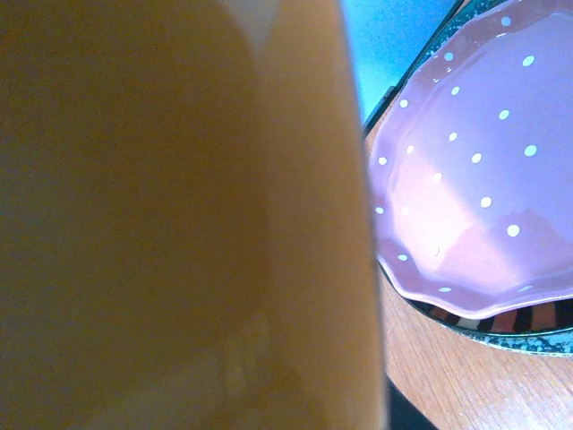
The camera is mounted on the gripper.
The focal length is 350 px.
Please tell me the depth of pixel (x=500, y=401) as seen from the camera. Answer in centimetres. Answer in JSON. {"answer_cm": 20.4}
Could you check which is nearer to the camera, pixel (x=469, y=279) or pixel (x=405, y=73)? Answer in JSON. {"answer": "pixel (x=469, y=279)"}
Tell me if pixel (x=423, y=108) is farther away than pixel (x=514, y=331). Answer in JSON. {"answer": true}
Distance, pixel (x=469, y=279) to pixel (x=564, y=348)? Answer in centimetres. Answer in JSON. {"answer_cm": 5.2}
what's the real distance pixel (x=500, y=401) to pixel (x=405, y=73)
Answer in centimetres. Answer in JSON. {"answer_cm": 34.7}
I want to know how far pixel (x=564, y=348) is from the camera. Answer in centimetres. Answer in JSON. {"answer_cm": 16.6}
